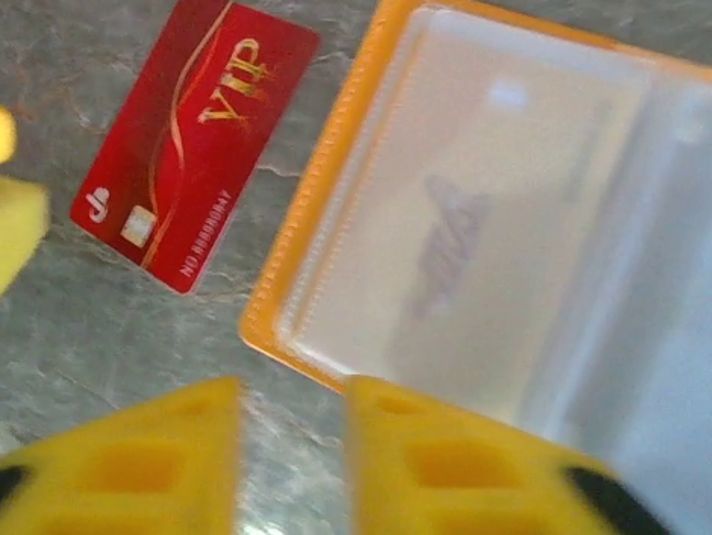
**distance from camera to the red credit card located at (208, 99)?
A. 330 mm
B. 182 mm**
B. 182 mm

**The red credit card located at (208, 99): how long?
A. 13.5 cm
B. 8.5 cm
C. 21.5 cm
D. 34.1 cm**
B. 8.5 cm

